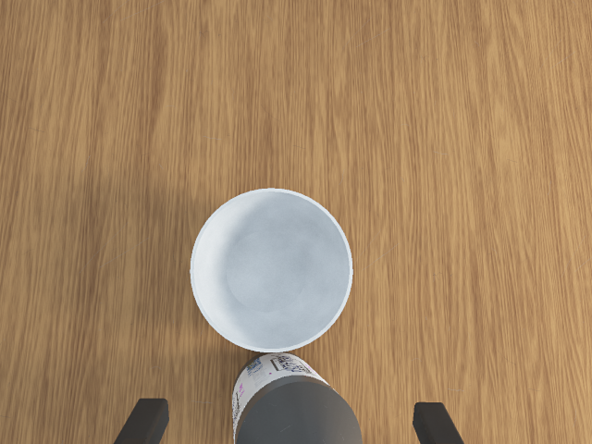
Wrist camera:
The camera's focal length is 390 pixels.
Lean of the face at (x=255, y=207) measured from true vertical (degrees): 23°
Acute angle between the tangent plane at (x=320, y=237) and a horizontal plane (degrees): 64°
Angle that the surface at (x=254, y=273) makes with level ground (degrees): 0°
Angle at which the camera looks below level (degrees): 76°
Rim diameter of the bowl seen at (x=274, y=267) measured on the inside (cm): 10.9 centimetres
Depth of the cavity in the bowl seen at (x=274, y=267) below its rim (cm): 4.9 centimetres
